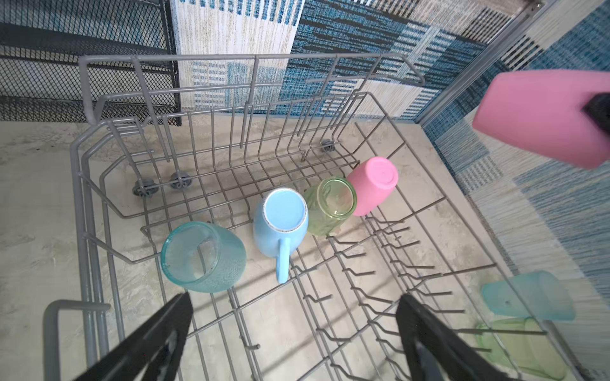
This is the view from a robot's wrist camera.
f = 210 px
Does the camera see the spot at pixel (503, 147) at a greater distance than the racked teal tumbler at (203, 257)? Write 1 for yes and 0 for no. 1
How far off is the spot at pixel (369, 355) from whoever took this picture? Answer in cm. 34.8 cm.
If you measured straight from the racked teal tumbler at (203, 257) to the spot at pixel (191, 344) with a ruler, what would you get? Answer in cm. 16.8 cm.
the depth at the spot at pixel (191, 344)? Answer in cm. 29.1 cm.
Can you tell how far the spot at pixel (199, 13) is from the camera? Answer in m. 0.359 m.
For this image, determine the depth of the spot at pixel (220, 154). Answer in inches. 17.7 in.
